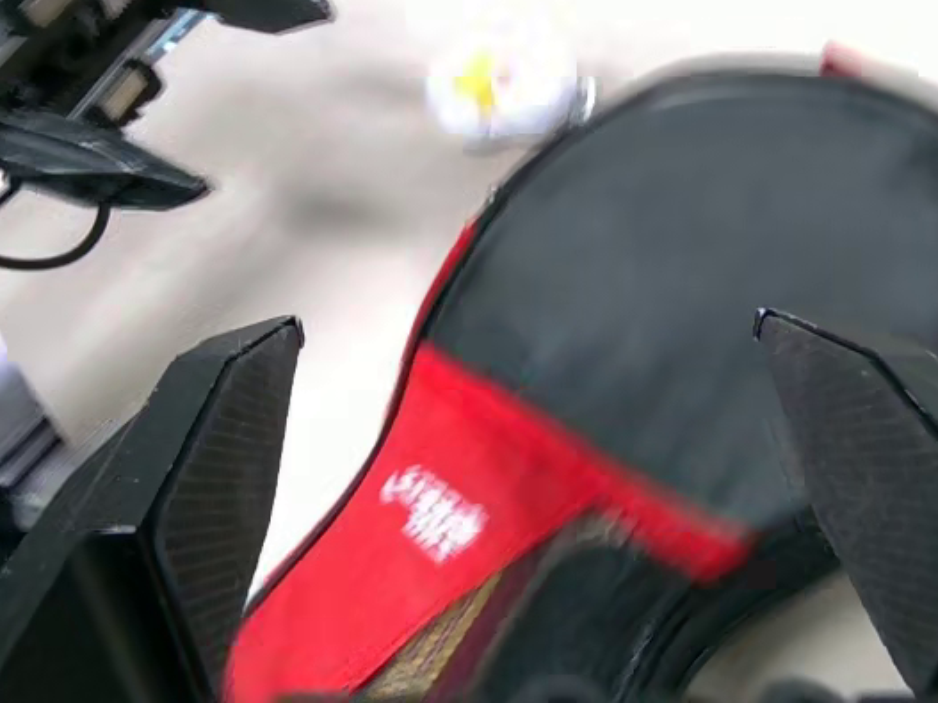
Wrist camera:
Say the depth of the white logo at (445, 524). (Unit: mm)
It's roughly 210 millimetres from the lens.
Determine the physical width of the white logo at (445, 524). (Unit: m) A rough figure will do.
Somewhere near 0.02 metres.
